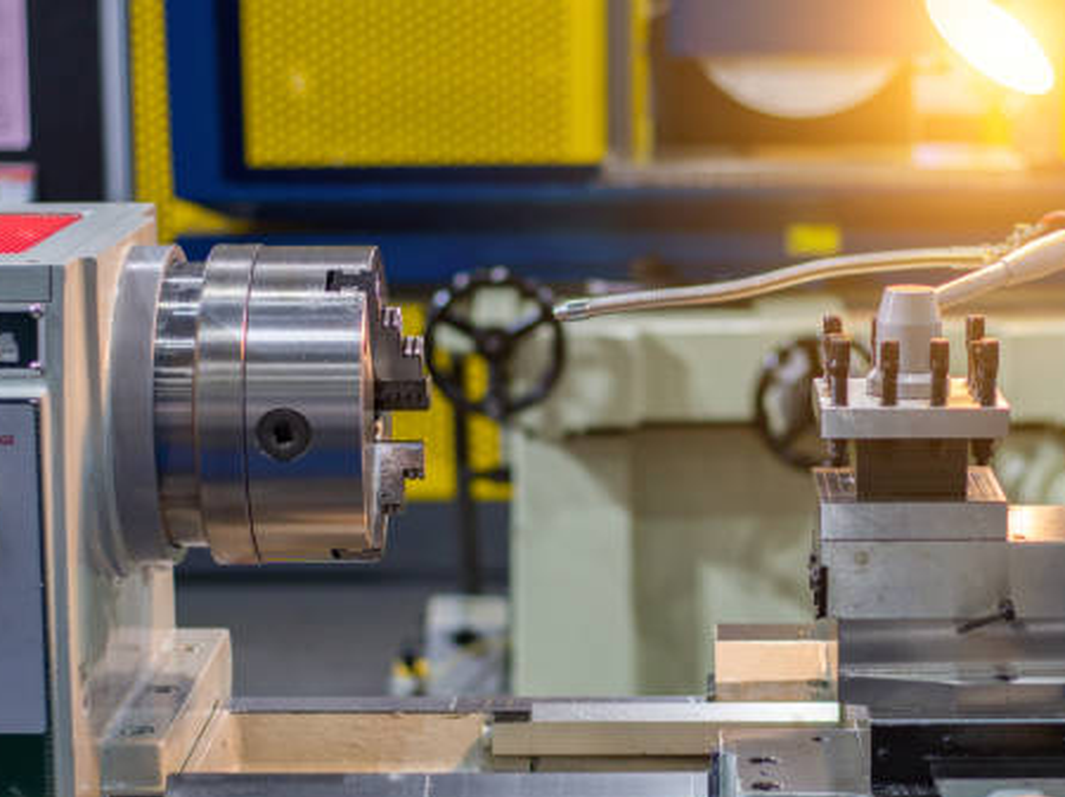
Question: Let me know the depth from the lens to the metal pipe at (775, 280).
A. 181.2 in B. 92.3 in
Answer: B

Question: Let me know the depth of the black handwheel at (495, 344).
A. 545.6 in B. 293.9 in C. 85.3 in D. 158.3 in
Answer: D

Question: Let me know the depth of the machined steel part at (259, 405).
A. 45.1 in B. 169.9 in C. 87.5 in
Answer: C

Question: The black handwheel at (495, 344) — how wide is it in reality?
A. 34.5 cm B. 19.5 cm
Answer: B

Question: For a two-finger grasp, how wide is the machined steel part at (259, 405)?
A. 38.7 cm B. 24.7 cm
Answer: B

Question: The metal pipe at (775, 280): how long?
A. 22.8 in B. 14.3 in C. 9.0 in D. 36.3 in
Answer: B

